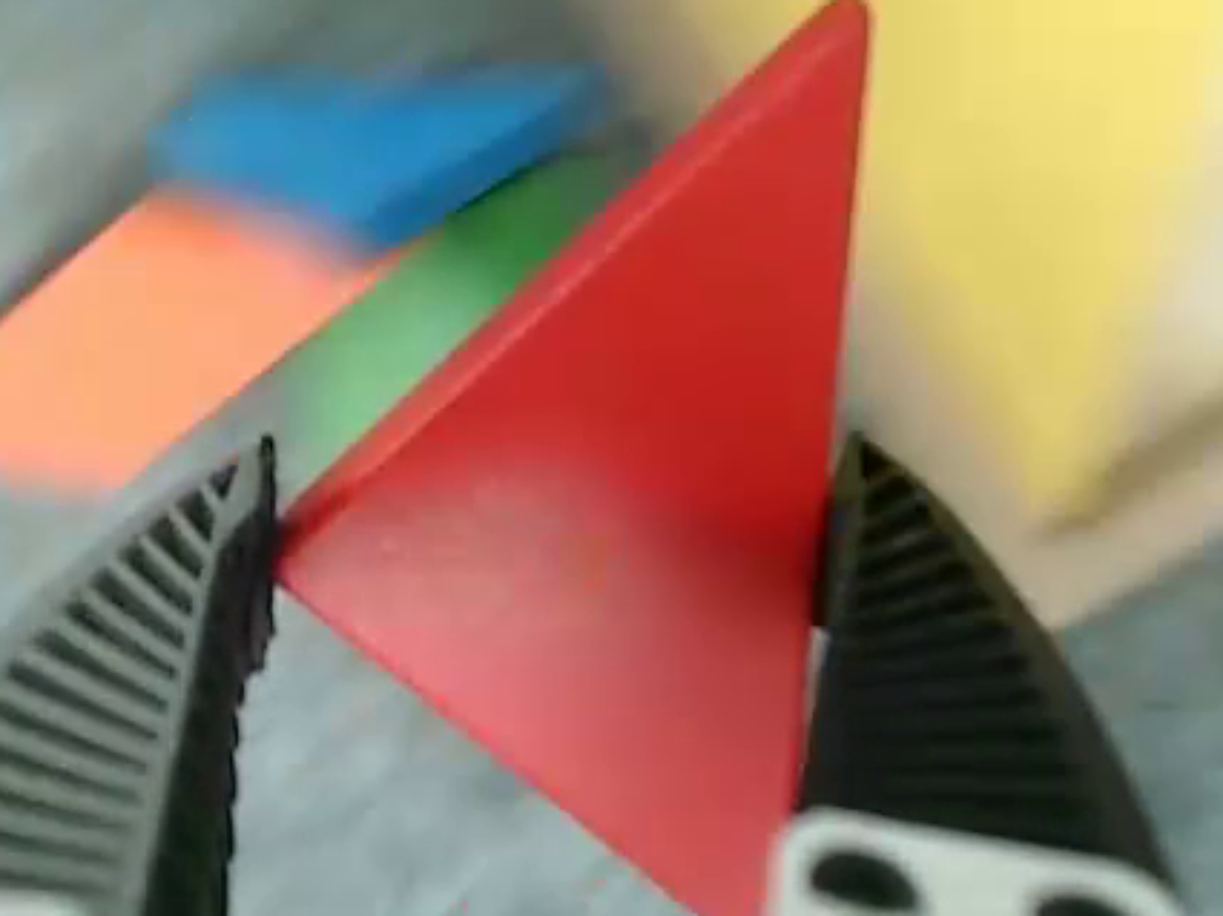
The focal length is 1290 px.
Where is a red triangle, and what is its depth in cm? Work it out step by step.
Location: (567, 541)
Edge pixels: (369, 435), (826, 477)
Size in pixels = √((826 − 369)² + (477 − 435)²) = 459 px
Actual size ≈ 4.0 cm
Depth = focal length × actual size / size in pixels = 1290 × 4.0 / 459 = 11.2 cm
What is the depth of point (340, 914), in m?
0.204
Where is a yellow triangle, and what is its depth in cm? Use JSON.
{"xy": [1052, 61], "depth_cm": 15.3}
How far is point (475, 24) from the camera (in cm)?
16.1
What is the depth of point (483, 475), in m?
0.112
